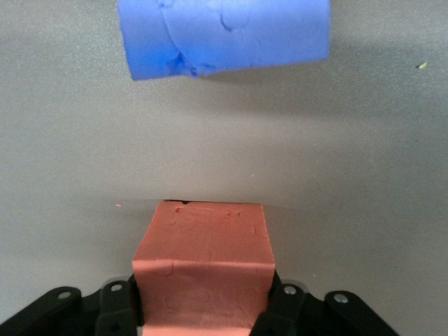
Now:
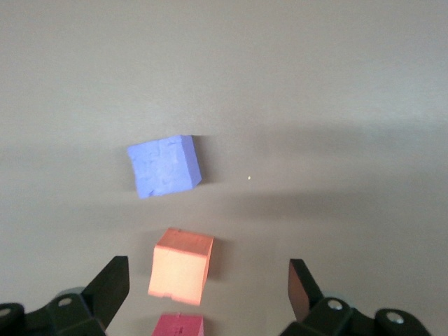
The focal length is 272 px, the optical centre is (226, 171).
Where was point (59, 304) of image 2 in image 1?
on the gripper
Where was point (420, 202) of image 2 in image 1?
out of view
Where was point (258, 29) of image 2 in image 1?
out of view
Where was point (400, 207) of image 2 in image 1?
out of view
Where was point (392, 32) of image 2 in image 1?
out of view
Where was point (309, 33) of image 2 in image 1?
out of view
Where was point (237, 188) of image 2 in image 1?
[382, 94]
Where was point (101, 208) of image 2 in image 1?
[41, 118]
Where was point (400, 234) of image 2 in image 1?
out of view
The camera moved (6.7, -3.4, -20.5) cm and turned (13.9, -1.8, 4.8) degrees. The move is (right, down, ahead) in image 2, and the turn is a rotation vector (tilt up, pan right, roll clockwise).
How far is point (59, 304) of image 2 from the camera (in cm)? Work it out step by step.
Match in image 1: it moves with the camera, so can't triangulate
Depth by eye: about 10.1 cm
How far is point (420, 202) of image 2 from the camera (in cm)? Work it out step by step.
Match in image 1: out of view, so can't triangulate
Depth by eye: about 33.2 cm
